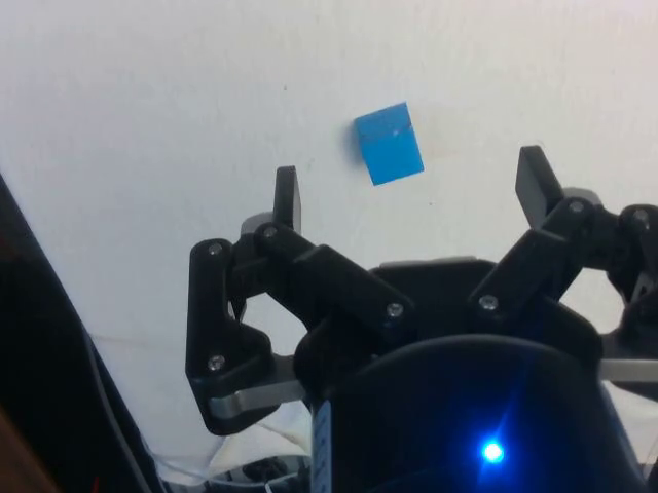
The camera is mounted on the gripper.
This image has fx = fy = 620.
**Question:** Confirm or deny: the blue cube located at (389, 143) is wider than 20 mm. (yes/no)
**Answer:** yes

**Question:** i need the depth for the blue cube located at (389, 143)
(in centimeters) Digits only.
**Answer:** 55.9

